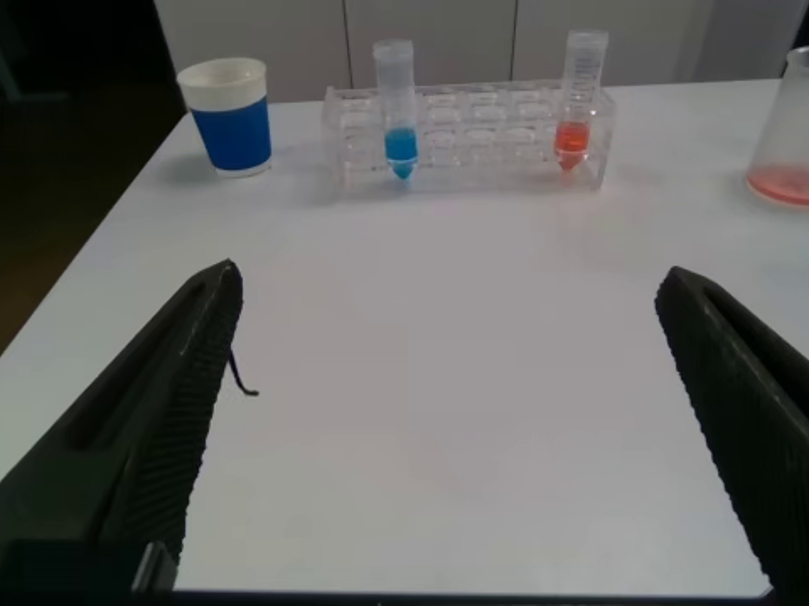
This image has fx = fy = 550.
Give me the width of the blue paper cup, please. roughly 6.6 centimetres
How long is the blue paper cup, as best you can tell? roughly 10.7 centimetres
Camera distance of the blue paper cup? roughly 50.2 centimetres
